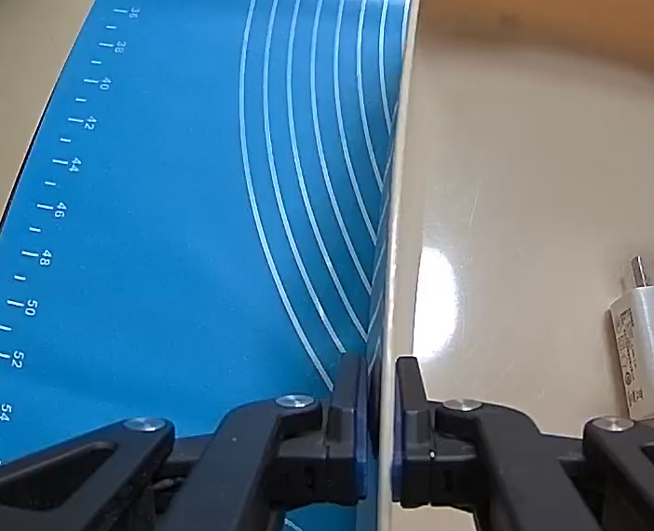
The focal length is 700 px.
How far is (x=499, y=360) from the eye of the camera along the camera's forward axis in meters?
0.24

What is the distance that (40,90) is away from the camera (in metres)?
0.78

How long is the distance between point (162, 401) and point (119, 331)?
0.03 m

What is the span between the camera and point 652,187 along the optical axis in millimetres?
272

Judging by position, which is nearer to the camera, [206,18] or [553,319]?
[553,319]

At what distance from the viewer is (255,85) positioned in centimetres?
27.4

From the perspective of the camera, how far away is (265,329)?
0.24 metres

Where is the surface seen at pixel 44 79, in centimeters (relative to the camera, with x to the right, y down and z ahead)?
(-35.2, -22.1, 79.0)

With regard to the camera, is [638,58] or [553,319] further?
[638,58]

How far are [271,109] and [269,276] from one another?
0.228 feet

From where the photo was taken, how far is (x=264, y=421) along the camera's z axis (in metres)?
0.10

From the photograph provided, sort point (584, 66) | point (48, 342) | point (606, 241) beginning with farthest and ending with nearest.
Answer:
point (584, 66) → point (606, 241) → point (48, 342)

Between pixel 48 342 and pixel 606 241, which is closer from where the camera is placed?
pixel 48 342

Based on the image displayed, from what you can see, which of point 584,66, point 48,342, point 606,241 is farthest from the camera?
point 584,66

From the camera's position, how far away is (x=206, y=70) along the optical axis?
275mm

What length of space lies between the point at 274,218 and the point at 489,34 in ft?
0.42

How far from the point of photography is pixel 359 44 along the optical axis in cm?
28.5

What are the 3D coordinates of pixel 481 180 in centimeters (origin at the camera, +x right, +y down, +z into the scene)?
(6.0, -3.3, 26.7)

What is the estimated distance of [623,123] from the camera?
282 mm

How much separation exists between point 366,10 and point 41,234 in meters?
0.17

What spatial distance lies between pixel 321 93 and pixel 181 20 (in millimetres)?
72

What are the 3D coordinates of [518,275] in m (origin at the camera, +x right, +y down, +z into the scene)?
(0.071, 0.004, 0.253)

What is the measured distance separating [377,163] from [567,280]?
85 mm
